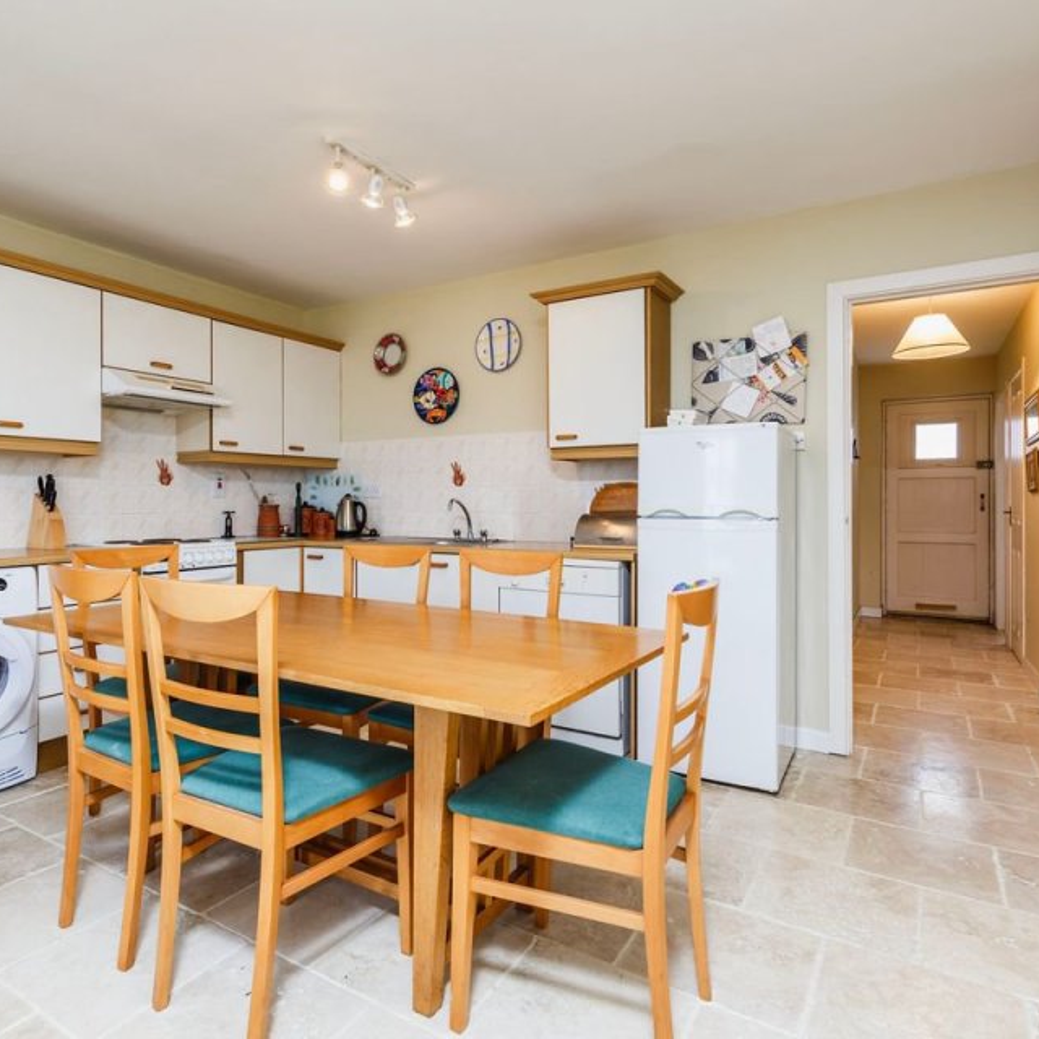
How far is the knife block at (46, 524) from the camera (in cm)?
339.6
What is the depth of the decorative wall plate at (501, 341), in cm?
424.6
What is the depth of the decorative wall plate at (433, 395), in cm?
448.4
